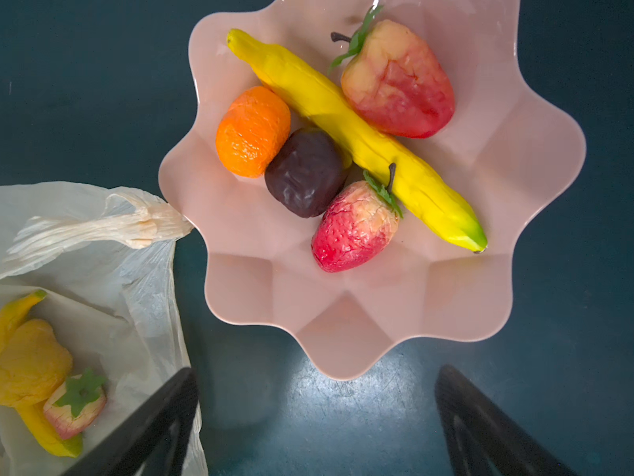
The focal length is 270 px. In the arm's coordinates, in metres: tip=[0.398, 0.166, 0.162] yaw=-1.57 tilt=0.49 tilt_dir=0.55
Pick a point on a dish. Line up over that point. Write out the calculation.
Dish: pixel (356, 329)
Going straight down, the gripper lands at: (350, 288)
Error right in the picture ≈ 0.007 m
Error up in the picture ≈ -0.022 m
Picture right, in the arm's axes = (cos(yaw), sin(yaw)) = (cos(-1.57), sin(-1.57)) = (0.001, -1.000)
Picture up, in the arm's axes = (-sin(yaw), cos(yaw)) = (1.000, 0.001)
Move = error right × picture right + error up × picture up = 0.007 × (0.001, -1.000) + (-0.022) × (1.000, 0.001) = (-0.022, -0.007) m
Target = tip + move = (0.398, 0.166) + (-0.022, -0.007) = (0.376, 0.159) m
Length of the move = √((-0.022)² + (-0.007)²) = 0.023 m
Already lined up (within 0.02 m)? 0.023 ≥ 0.02, so no
